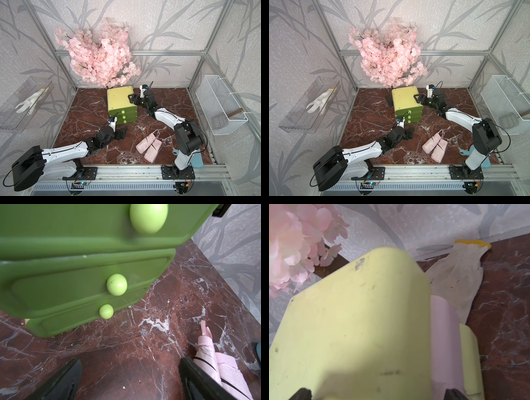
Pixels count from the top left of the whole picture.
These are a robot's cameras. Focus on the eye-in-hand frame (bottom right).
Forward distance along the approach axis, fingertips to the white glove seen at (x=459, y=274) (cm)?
Approximately 26.0 cm

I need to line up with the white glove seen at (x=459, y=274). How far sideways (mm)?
165 mm to the right

